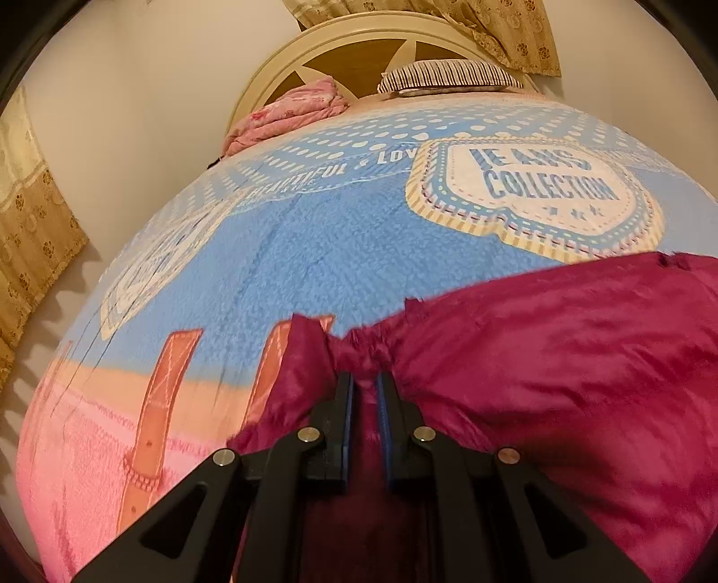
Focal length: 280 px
How far does point <362, 185> sit from point <264, 110>, in cm? Straight line: 108.0 centimetres.
Camera distance of point <428, 367>, in cm? Roughly 11.8 centimetres from the viewpoint.
Seen from the camera, which is farther off, point <264, 110> or point <287, 315>? The farther one is point <264, 110>.
Find the depth of point <362, 185>. I need it in cm. Maybe 30.3 centimetres.
Going by depth from the camera, is point <447, 146> the nearer one relative to point <420, 123>? Yes.
Find the depth of point <159, 327>. I need it in cm. It's 23.7 centimetres away.
